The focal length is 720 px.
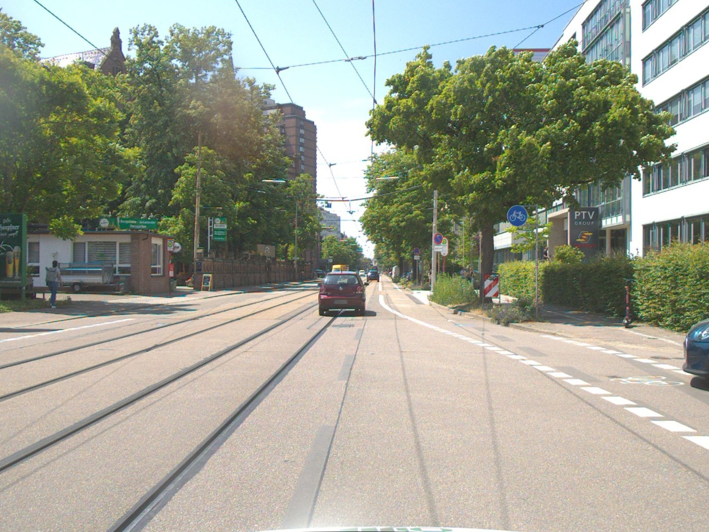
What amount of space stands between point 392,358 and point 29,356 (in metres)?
6.66

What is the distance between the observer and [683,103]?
36476 millimetres

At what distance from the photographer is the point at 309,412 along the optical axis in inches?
308

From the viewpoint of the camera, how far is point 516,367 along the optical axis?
37.2 ft

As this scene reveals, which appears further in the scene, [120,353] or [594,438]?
[120,353]

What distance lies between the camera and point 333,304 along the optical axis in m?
23.8

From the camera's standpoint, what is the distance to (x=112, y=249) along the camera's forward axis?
136 feet

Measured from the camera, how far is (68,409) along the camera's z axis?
8074 millimetres

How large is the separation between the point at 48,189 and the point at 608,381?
26.5 meters

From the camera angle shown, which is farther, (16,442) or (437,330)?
(437,330)

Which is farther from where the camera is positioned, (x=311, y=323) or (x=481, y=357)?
(x=311, y=323)

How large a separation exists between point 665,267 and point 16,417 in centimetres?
1525

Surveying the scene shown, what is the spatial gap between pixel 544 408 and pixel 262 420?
3.09 meters

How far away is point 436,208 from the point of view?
2474 inches

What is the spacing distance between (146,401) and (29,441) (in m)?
2.16

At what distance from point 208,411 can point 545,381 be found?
4.71 meters

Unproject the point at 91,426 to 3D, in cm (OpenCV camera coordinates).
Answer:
(-266, 154, 726)

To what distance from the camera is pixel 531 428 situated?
23.1ft

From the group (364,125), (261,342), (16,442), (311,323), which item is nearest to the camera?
(16,442)

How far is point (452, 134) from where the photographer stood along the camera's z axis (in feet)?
93.9

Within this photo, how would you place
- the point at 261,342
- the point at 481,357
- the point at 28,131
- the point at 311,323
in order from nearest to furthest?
the point at 481,357, the point at 261,342, the point at 311,323, the point at 28,131

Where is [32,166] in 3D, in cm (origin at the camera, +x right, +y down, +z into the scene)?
(-1332, -391, 2965)

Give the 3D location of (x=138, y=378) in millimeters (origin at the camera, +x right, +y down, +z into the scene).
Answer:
(-3103, 1541, 10269)
